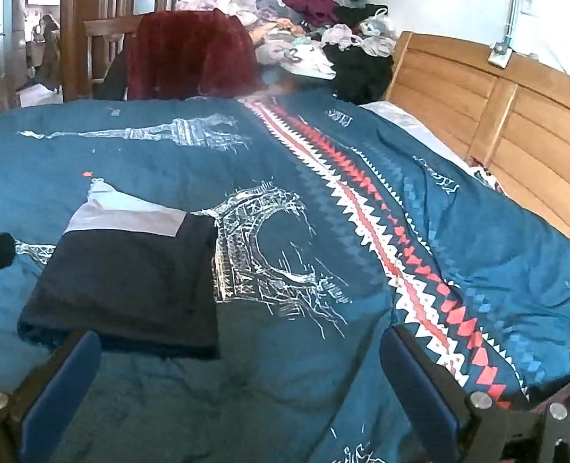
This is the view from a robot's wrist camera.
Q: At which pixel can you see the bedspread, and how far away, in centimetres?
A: (295, 408), 32.0 cm
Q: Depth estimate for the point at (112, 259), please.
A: 42.3 cm.
